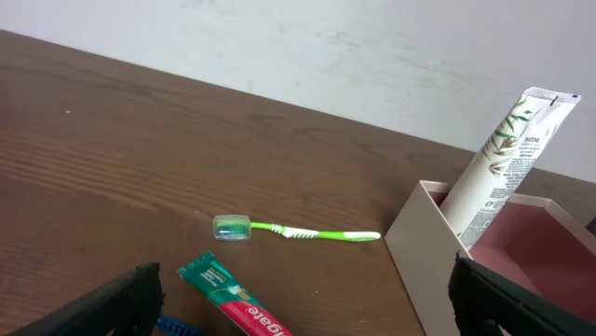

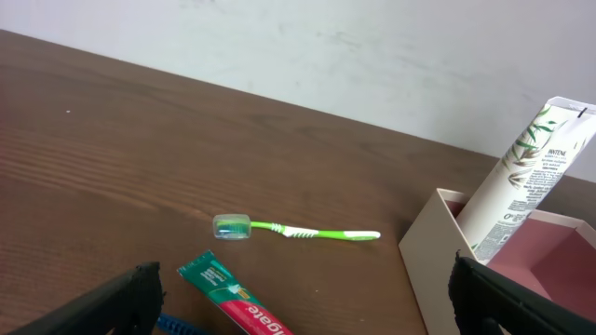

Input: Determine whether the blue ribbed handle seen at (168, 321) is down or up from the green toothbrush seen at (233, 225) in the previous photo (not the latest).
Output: down
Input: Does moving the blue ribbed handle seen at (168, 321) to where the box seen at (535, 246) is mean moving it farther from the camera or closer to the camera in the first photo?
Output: farther
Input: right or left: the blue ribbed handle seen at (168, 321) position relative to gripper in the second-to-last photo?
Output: left
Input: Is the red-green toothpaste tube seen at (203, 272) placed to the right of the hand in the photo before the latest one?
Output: nope
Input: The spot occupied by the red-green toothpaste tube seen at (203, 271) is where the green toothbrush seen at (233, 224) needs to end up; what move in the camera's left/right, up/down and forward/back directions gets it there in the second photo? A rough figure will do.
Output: 1cm to the left, 3cm down, 5cm back
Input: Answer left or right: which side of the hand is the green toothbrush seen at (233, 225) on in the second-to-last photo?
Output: left
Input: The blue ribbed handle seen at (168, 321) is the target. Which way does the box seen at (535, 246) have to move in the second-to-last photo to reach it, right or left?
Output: left
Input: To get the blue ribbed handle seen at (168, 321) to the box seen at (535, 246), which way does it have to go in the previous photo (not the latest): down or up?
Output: up
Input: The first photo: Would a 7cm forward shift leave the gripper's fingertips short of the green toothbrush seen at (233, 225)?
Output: yep
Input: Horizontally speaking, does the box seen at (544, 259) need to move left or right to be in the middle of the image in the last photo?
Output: left
